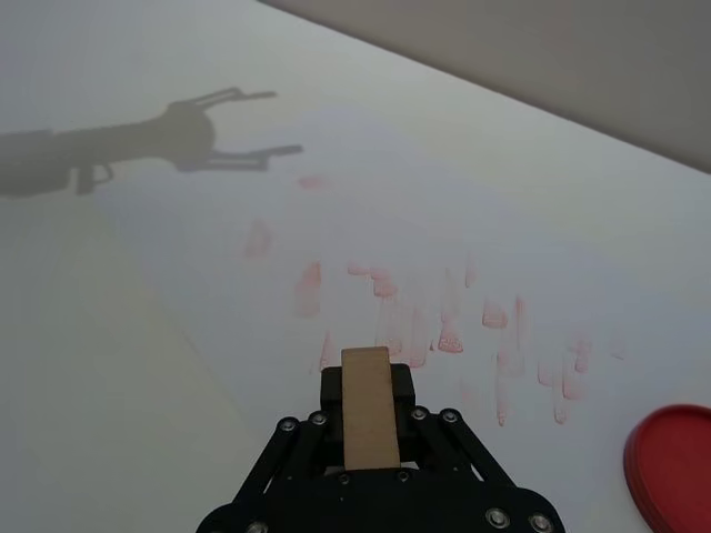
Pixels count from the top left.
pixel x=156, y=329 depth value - 8.4 inches
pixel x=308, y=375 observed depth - 7.8 inches
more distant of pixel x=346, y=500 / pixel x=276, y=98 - Pixel x=276, y=98
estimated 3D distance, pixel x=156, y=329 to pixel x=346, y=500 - 5.8 inches
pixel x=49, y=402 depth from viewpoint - 7.4 inches
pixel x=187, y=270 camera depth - 9.4 inches
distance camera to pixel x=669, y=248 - 10.4 inches
